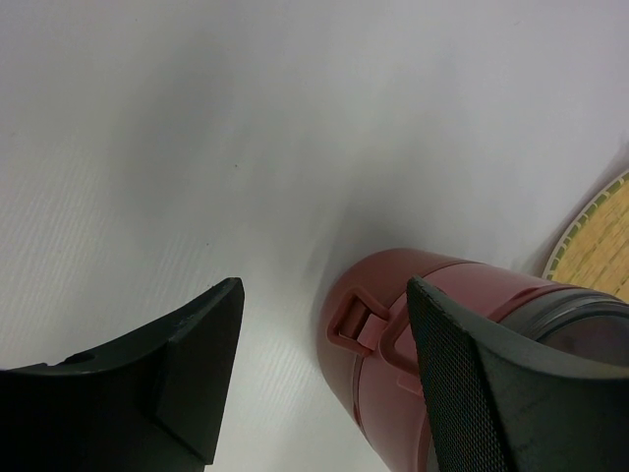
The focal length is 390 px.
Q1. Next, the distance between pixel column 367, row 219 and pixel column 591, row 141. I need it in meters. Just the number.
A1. 0.273

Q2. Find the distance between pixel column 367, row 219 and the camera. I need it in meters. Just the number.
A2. 0.323

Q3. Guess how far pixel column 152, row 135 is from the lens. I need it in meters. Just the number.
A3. 0.261

